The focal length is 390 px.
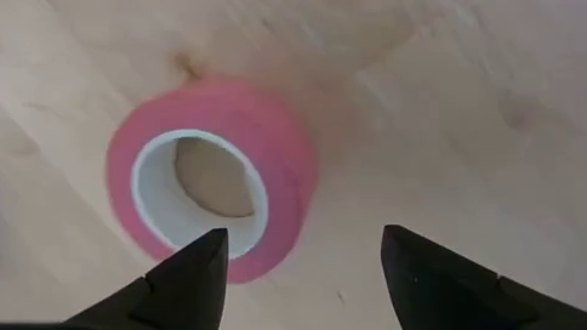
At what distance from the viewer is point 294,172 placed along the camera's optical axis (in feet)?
0.363

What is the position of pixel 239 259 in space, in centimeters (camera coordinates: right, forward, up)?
(-1.6, 11.6, -2.8)

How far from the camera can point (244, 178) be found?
0.136 meters

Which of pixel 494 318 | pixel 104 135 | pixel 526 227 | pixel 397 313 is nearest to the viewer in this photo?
pixel 494 318

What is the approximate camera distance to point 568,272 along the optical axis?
122mm

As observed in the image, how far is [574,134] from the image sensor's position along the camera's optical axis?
0.357 feet

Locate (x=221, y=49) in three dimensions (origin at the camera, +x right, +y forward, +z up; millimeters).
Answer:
(-23, 122, 36)

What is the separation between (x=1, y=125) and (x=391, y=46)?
0.503 feet

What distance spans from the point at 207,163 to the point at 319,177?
40 millimetres

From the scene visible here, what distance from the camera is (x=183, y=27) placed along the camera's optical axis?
0.122 m

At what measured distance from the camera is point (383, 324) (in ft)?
0.475

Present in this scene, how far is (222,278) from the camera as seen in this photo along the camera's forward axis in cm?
9.4

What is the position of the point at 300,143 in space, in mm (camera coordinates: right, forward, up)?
(2, 120, 6)

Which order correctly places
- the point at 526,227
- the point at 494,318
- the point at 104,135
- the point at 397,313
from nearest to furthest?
the point at 494,318 → the point at 397,313 → the point at 526,227 → the point at 104,135

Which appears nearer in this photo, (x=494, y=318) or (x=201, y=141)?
(x=494, y=318)

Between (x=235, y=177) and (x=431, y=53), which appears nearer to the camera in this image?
(x=431, y=53)

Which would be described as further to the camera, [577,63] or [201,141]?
[201,141]

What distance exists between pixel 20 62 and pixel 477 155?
6.32 inches

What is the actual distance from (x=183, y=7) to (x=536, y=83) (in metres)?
0.101

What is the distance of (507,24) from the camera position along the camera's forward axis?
103mm

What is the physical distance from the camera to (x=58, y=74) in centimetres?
13.8

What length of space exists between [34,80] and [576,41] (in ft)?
0.562

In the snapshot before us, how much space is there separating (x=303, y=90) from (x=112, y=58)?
67 millimetres
